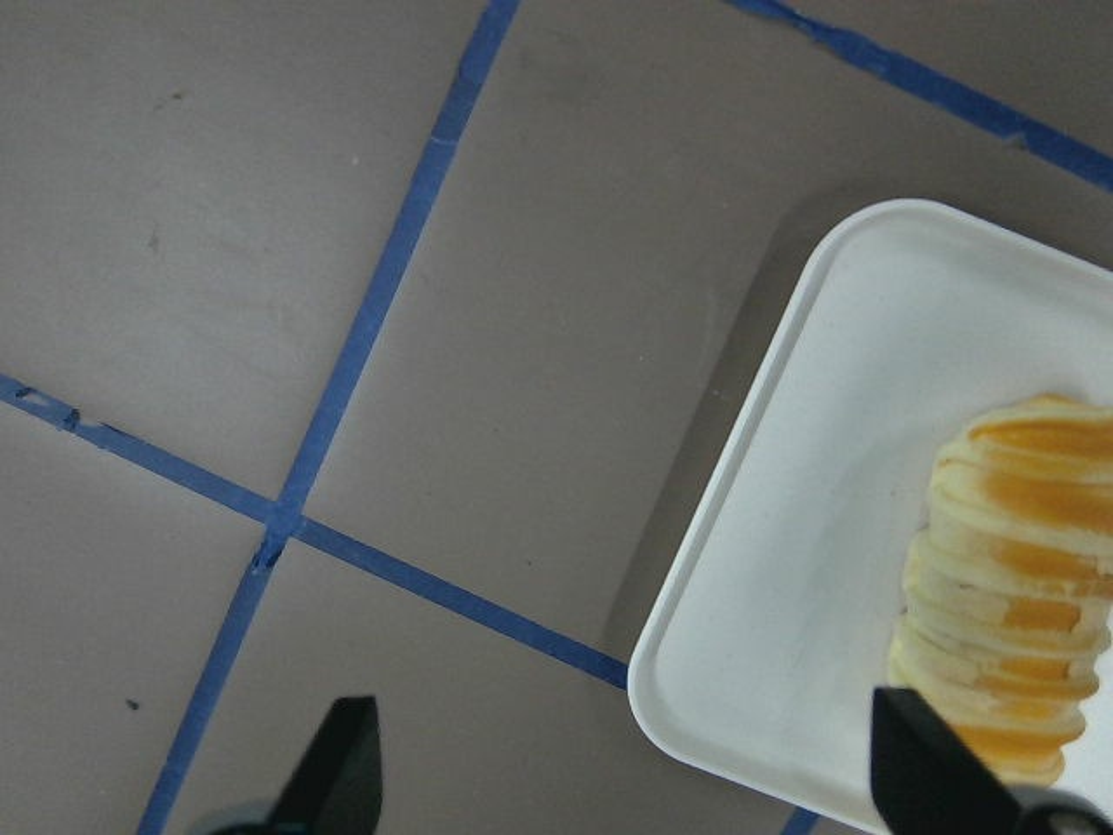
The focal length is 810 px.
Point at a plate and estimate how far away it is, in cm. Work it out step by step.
Pixel: (929, 317)
Edge pixels: (755, 787), (1004, 232)
Apparent span = √((1004 − 755)² + (787 − 232)²) = 608 px
Actual span ≈ 22.1 cm
Depth = focal length × actual span ÷ apparent span = 810 × 22.1 ÷ 608 = 29.4 cm
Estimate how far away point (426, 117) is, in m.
0.281
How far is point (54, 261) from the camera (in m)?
0.298
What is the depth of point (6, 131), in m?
0.290
